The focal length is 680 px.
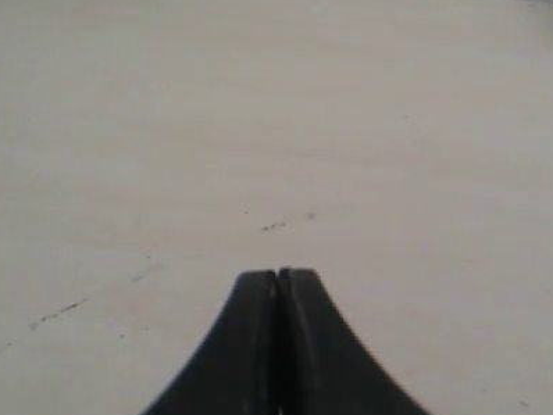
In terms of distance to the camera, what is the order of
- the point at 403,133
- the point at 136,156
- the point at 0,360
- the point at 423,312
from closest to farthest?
the point at 0,360 → the point at 423,312 → the point at 136,156 → the point at 403,133

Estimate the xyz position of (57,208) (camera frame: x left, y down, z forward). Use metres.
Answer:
(0.123, 0.001, 0.385)

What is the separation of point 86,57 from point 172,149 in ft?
0.442

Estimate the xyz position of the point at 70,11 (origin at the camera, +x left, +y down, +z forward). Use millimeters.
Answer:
(175, -166, 568)

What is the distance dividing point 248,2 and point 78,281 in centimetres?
35.0

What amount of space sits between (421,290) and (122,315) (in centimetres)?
15.0

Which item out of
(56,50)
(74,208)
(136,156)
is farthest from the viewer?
(56,50)

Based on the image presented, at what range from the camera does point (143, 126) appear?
0.450 m

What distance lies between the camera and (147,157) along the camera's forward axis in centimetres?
42.6

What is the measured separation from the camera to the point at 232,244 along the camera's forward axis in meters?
0.374

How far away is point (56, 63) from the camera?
1.647 ft

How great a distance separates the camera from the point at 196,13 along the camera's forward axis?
0.583 meters

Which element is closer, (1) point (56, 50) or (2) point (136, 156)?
(2) point (136, 156)

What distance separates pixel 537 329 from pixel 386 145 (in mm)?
158

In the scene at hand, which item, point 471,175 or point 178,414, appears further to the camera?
point 471,175

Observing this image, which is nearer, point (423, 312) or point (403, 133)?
point (423, 312)

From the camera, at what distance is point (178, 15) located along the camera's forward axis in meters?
0.576

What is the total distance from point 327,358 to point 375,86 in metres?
0.444

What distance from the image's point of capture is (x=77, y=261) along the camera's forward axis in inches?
14.06

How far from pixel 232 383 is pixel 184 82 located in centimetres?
43.2

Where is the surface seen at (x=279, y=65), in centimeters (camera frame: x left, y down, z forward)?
(-0.3, -11.0, 52.5)

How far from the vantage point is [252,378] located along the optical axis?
0.084 meters

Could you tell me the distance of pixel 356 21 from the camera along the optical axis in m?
0.594
